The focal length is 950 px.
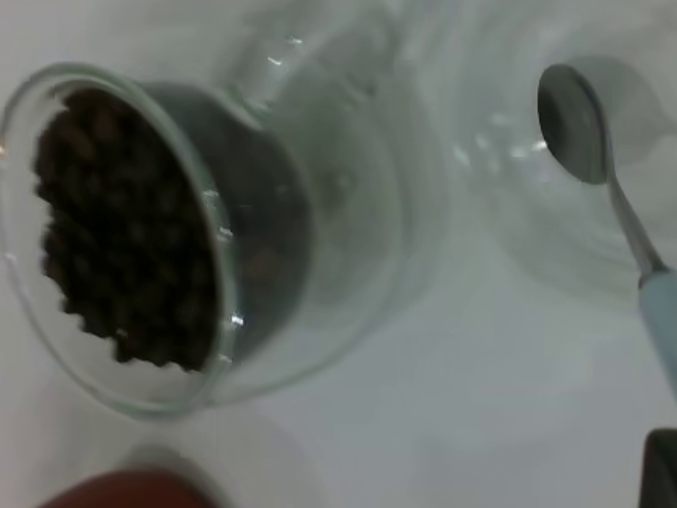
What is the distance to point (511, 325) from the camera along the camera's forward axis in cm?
26.0

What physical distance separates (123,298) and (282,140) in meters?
0.079

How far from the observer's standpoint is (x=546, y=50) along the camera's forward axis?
9.24 inches

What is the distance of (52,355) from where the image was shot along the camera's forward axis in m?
0.389

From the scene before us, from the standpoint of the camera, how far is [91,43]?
0.341 meters

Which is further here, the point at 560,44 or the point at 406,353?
the point at 406,353

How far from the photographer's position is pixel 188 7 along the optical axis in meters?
0.308

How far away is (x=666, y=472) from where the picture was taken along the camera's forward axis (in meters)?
0.111

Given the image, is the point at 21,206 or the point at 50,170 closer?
the point at 50,170

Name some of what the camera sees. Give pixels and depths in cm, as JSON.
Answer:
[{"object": "lid", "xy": [663, 91], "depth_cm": 21.9}]

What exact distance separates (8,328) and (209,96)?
0.173 meters

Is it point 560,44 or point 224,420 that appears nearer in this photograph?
point 560,44

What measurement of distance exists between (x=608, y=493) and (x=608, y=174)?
87 millimetres

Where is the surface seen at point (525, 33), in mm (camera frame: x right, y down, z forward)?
(47, -55, 237)

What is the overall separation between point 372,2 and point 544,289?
0.092 metres

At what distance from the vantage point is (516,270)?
0.837 feet

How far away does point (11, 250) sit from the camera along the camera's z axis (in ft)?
1.331

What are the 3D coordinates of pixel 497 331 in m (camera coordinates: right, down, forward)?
(0.044, 0.022, 0.264)
